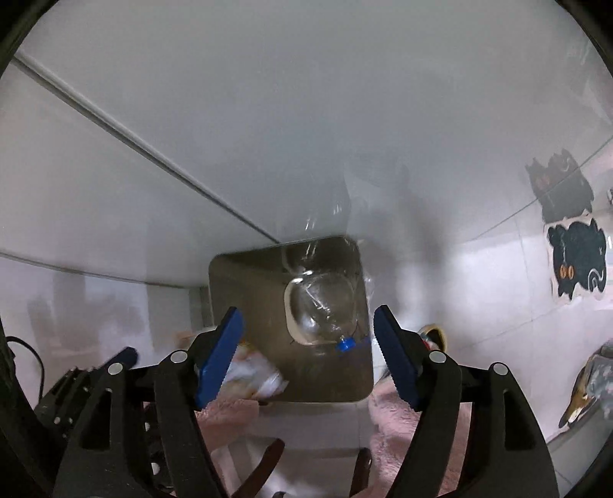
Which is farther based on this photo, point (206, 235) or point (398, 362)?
point (206, 235)

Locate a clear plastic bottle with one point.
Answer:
(322, 305)

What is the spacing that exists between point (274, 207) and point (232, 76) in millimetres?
121

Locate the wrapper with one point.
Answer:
(257, 375)

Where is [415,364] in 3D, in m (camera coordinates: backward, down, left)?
(-0.069, 0.039, -0.038)

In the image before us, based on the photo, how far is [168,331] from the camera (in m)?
0.501

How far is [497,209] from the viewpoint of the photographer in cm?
23.9

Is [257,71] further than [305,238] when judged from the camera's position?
No

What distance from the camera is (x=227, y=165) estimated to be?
0.115 metres

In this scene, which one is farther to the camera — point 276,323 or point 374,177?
point 276,323

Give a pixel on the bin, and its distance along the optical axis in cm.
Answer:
[244, 284], 27.8 cm

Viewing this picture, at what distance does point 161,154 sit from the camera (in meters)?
0.092

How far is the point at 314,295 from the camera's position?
0.257 metres

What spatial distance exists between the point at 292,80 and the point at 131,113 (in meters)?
0.065

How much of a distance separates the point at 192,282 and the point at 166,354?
206mm

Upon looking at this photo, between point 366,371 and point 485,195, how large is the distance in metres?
0.227

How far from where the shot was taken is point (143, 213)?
148 mm

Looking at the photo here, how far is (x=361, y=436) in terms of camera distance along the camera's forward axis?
517mm

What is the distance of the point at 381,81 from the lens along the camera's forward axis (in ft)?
0.221

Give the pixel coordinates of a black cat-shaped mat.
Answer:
(578, 264)

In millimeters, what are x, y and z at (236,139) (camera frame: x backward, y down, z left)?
(-96, -51, 32)
